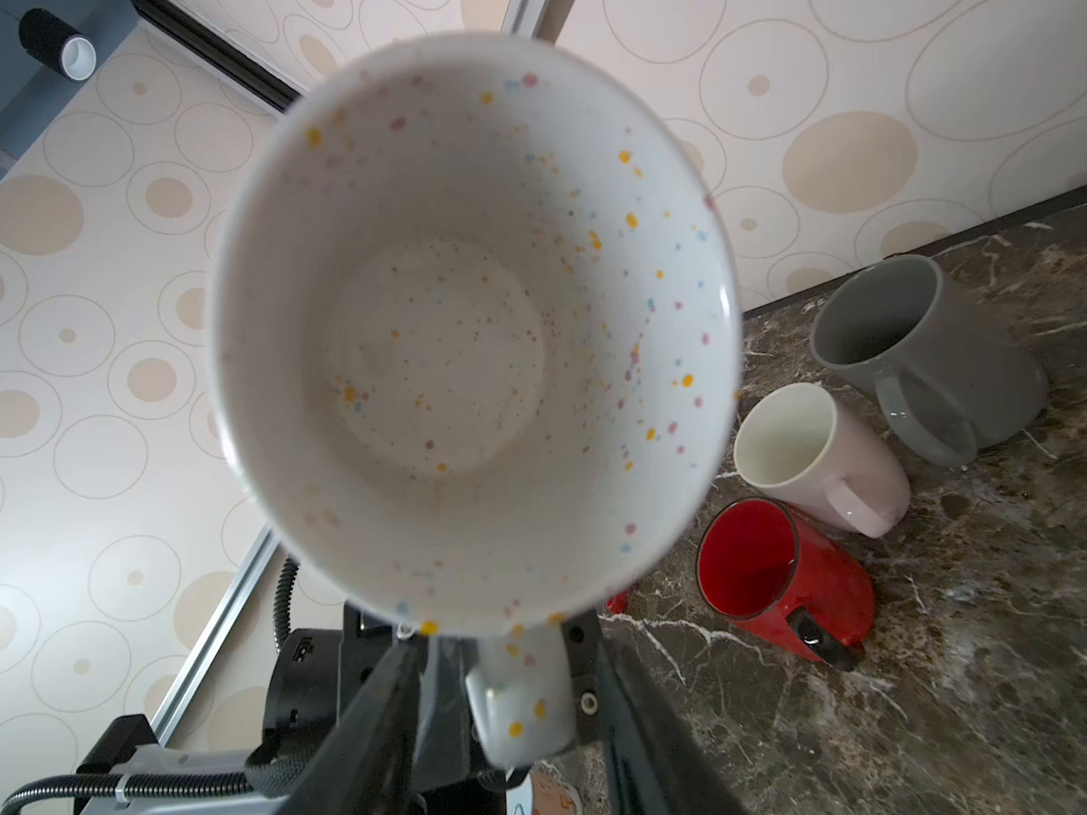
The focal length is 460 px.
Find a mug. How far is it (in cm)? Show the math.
Pixel: (978, 371)
Edges: (882, 410), (979, 307)
Size in pixels = sqrt((979 - 882)^2 + (410 - 307)^2) = 141 px
Actual size: about 8.1 cm
Distance from the camera = focal length * actual size / size in pixels = 460 * 8.1 / 141 = 26.4 cm
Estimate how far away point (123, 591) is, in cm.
60.3
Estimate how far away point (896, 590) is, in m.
0.315
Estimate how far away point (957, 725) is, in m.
0.257
